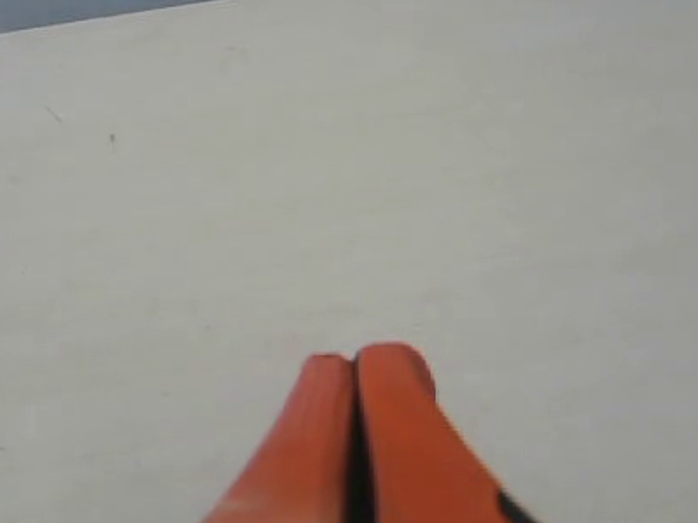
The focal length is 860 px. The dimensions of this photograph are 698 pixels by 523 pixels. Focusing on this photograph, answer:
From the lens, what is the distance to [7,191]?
0.469 meters

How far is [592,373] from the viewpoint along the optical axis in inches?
13.41

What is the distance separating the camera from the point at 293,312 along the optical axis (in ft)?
1.246

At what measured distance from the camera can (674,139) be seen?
452 millimetres

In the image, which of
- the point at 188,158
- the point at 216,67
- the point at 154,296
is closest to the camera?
the point at 154,296

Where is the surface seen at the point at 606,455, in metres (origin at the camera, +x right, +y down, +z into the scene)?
(0.091, 0.068, 0.313)

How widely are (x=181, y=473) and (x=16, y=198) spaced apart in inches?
8.42

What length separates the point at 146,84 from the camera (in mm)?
548

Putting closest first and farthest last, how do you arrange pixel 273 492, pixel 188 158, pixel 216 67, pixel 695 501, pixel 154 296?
pixel 273 492, pixel 695 501, pixel 154 296, pixel 188 158, pixel 216 67

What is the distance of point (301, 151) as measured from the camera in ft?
1.554

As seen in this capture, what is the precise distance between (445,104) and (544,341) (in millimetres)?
192

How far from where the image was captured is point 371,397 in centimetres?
10.1

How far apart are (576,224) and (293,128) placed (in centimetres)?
17.5

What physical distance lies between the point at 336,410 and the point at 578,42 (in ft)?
1.615

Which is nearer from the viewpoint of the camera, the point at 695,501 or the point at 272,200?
the point at 695,501

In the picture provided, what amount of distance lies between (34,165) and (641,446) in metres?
0.351

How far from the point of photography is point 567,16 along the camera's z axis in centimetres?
57.0

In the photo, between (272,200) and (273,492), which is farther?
(272,200)

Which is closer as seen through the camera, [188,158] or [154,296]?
[154,296]

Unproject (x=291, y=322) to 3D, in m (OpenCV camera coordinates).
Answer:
(-0.025, 0.026, 0.375)

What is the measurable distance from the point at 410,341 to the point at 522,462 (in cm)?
7.0

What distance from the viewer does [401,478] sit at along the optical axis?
0.085 m

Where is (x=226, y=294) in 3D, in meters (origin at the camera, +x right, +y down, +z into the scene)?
(-0.055, 0.015, 0.392)
